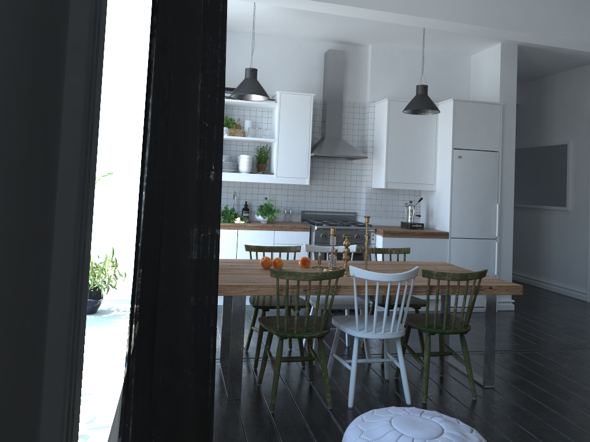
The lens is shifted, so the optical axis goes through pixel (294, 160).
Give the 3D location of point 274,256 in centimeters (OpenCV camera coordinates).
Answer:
(-22, 105, 551)

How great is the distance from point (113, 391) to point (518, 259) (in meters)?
7.73

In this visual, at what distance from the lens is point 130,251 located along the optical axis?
2247 mm

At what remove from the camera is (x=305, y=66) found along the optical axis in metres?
6.20

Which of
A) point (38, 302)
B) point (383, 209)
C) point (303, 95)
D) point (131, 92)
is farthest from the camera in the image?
point (383, 209)

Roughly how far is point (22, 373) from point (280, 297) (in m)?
3.51

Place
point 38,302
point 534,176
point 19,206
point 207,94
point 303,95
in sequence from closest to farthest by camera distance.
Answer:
point 207,94
point 19,206
point 38,302
point 303,95
point 534,176

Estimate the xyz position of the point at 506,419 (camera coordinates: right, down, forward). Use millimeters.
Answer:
(1242, 1520, 2977)

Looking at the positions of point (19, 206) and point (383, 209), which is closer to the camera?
point (19, 206)

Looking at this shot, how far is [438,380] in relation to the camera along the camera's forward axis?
11.6 ft

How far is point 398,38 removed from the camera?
596cm

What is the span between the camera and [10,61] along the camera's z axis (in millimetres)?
436

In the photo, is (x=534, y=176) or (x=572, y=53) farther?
(x=534, y=176)

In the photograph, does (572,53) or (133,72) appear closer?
(133,72)

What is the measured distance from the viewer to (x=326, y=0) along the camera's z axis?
3.92 metres

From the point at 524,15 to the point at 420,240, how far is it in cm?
250

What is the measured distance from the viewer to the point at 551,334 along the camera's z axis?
486 centimetres

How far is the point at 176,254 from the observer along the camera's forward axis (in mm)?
343

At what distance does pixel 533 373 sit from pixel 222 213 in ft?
10.8

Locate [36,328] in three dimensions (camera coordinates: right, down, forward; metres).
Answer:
(-0.29, 0.19, 0.57)

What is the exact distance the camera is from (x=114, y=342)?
1659mm

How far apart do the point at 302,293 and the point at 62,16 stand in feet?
8.64

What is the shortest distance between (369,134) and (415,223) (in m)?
1.20
